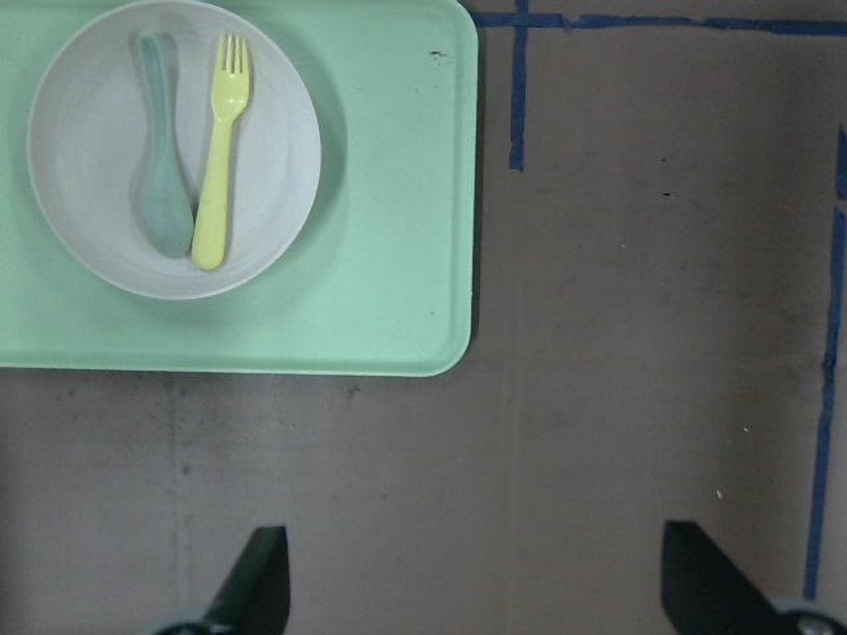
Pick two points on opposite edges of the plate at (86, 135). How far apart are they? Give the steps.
Real span ~ 19.2 cm
Edges: (28, 149), (319, 149)
Span in the image = 319 - 28 = 291 px
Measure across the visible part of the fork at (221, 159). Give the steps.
Real span ~ 15.8 cm
Edges: (208, 268), (237, 36)
Span in the image = sqrt((237 - 208)**2 + (268 - 36)**2) = 234 px
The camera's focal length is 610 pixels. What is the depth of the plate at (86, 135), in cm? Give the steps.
Distance = focal length * real span / span in the image = 610 * 19.2 / 291 = 40.2 cm
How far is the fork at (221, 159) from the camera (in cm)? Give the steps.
Distance = focal length * real span / span in the image = 610 * 15.8 / 234 = 41.2 cm
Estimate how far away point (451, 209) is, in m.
0.434
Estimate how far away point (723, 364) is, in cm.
44.6
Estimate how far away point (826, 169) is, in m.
0.433
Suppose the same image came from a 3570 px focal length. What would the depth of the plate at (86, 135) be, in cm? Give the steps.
Distance = focal length * real span / span in the image = 3570 * 19.2 / 291 = 235.5 cm
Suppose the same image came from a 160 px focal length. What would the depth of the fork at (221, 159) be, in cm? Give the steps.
Distance = focal length * real span / span in the image = 160 * 15.8 / 234 = 10.8 cm
